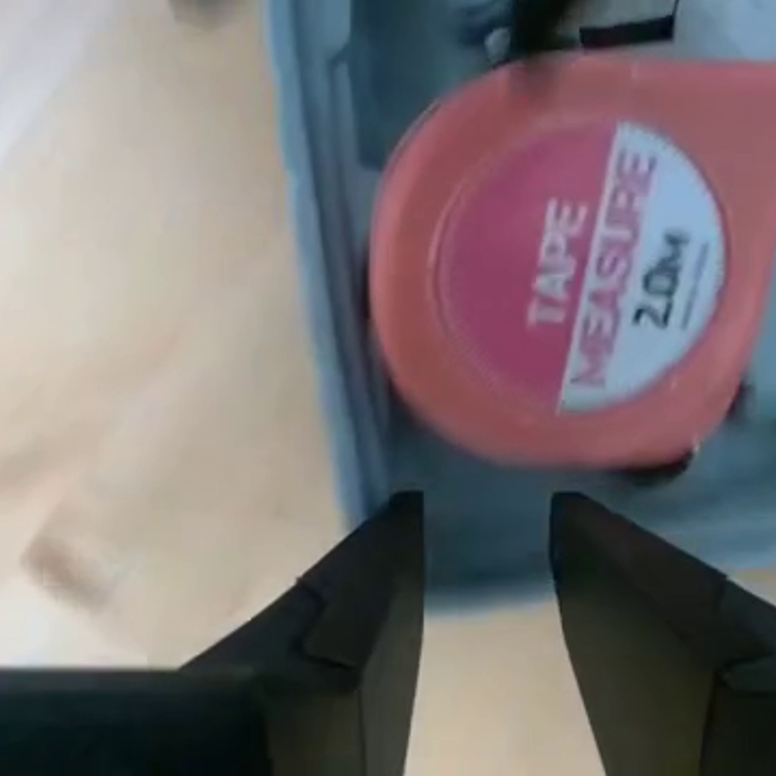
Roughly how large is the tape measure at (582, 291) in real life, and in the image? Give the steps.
Real size ≈ 5.9 cm
Edge pixels: (569, 465), (600, 53)
Size in the image = √((600 − 569)² + (465 − 53)²) = 413 px
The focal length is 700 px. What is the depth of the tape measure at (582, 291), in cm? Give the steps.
Distance = focal length × real size ÷ size in the image = 700 × 5.9 ÷ 413 = 10.0 cm
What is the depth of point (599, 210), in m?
0.10
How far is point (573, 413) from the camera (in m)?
0.10
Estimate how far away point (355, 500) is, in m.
0.12
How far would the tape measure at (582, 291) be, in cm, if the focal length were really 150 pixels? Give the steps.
Distance = focal length × real size ÷ size in the image = 150 × 5.9 ÷ 413 = 2.1 cm
